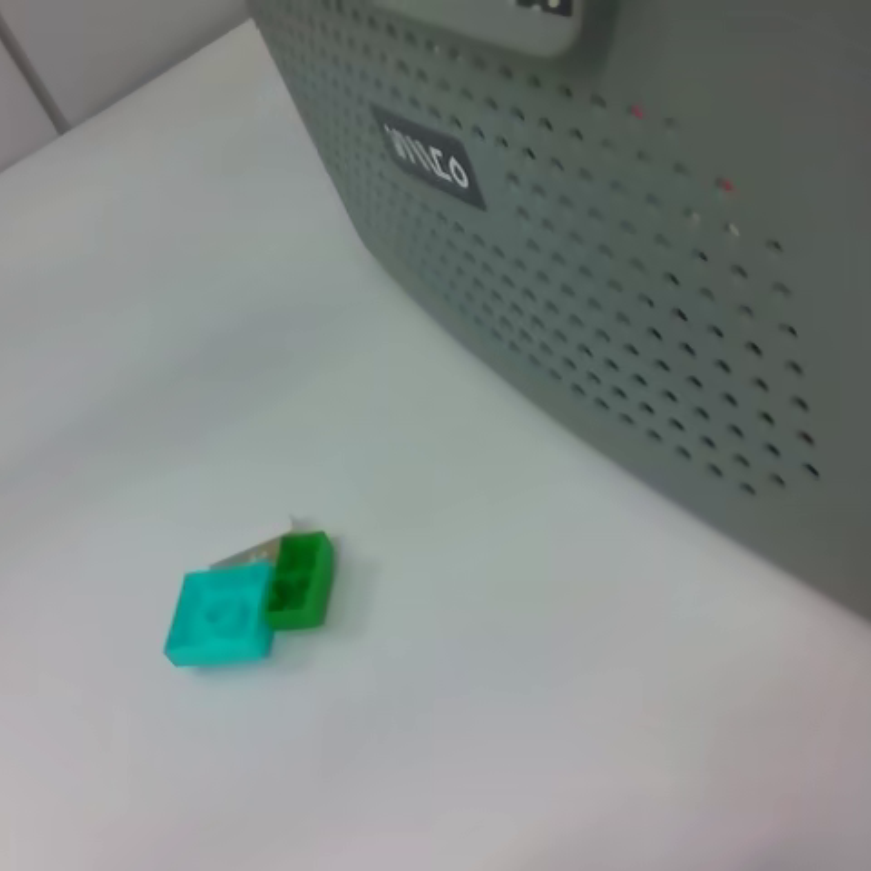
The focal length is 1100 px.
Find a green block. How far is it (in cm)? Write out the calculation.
Location: (302, 581)
Edge pixels: (275, 576), (330, 586)
Span in the image = sqrt((330 - 275)^2 + (586 - 576)^2) = 56 px
Actual span ≈ 1.8 cm
Depth = focal length * actual span / span in the image = 1100 * 1.8 / 56 = 35.4 cm
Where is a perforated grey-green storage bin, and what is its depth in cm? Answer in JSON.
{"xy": [636, 198], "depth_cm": 22.6}
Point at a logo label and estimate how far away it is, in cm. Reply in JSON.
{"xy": [430, 155], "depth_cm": 30.4}
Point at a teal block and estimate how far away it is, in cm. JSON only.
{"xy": [220, 626], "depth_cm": 34.2}
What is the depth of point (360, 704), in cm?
31.9
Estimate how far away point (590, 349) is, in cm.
29.1
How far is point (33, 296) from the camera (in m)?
0.57
